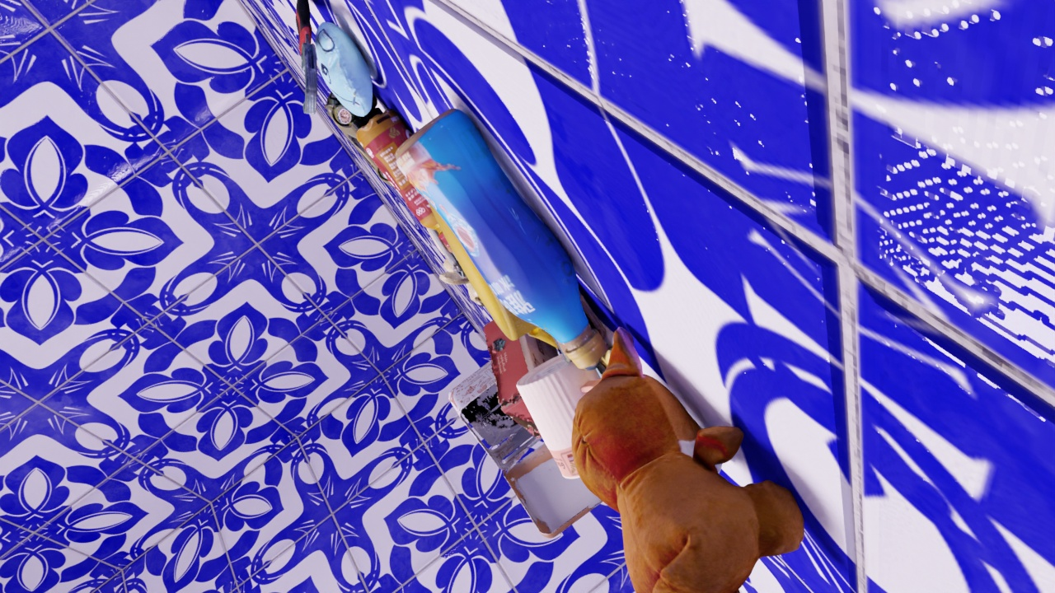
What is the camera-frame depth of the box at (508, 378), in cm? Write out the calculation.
Edges: (492, 322), (538, 434)
Real span across the line of sight ≈ 15.5 cm
Span in pixels = √((538 − 492)² + (434 − 322)²) = 121 px
Focal length ≈ 760 px
Distance from the camera = focal length × real span / span in pixels = 760 × 15.5 / 121 = 97.4 cm
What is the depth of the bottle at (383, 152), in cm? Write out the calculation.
Edges: (359, 128), (440, 232)
Real span across the line of sight ≈ 15.9 cm
Span in pixels = √((440 − 359)² + (232 − 128)²) = 132 px
Distance from the camera = focal length × real span / span in pixels = 760 × 15.9 / 132 = 91.5 cm
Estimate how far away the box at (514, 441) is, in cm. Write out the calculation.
Edges: (462, 380), (575, 523)
Real span across the line of sight ≈ 26.9 cm
Span in pixels = √((575 − 462)² + (523 − 380)²) = 182 px
Distance from the camera = focal length × real span / span in pixels = 760 × 26.9 / 182 = 112.3 cm
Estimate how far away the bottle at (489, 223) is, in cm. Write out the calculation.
Edges: (424, 125), (600, 369)
Real span across the line of sight ≈ 23.0 cm
Span in pixels = √((600 − 424)² + (369 − 125)²) = 301 px
Distance from the camera = focal length × real span / span in pixels = 760 × 23.0 / 301 = 58.1 cm
